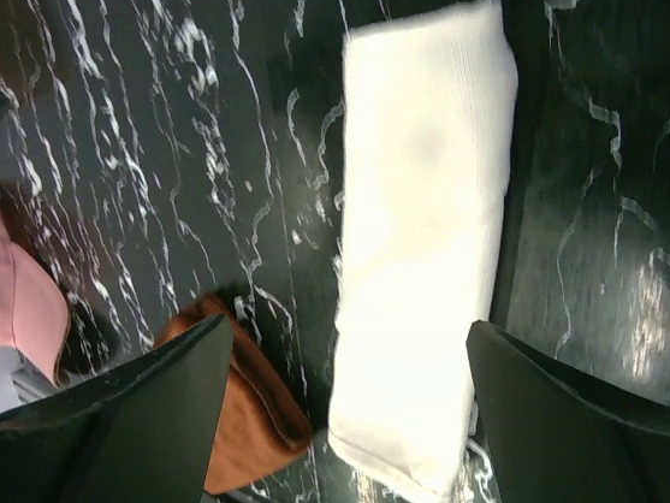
Pick the nearer of the spot at <514, 172> and the spot at <508, 81>.
spot at <508, 81>

Determine whether the spot at <464, 175> is positioned farther from the camera than the spot at <497, 367>. (Y/N)
Y

If I'm looking through this camera, how far away is the spot at <184, 232>? Answer in centimeters. Round it.
38

how far behind the spot at <424, 94>, depth-wise, is the spot at <219, 149>? Answer in centimeters. Round it.
13

